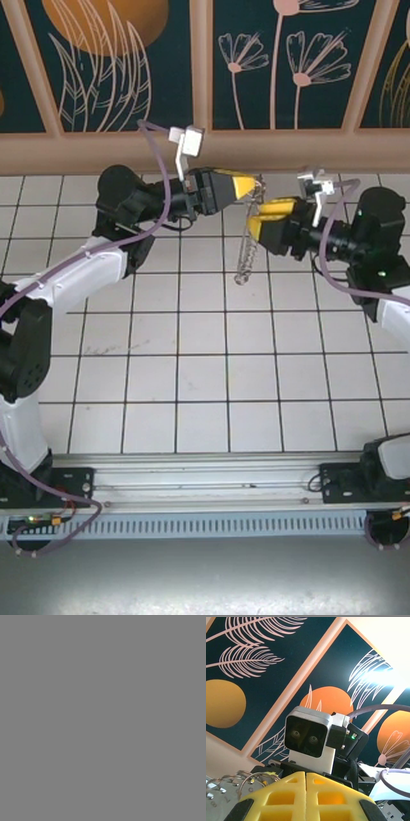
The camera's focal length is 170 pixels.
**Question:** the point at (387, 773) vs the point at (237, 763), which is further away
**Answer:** The point at (237, 763).

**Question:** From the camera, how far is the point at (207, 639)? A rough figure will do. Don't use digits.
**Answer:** Twenty-one inches.

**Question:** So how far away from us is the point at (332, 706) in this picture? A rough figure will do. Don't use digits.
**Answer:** Twenty-six inches.

